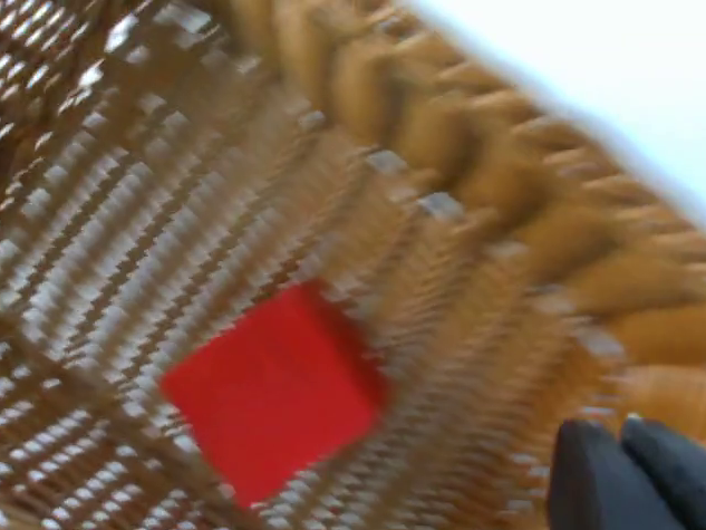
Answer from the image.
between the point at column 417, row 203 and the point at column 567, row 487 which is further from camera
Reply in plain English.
The point at column 417, row 203 is the more distant one.
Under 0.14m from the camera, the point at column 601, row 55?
No
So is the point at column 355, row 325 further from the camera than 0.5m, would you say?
No
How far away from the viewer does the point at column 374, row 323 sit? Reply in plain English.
About 0.339m.
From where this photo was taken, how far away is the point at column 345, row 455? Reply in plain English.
The point at column 345, row 455 sits about 0.337m away.
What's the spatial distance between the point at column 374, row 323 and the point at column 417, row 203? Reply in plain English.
Straight line: 0.063m.
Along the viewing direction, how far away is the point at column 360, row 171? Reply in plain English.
Its depth is about 0.335m.
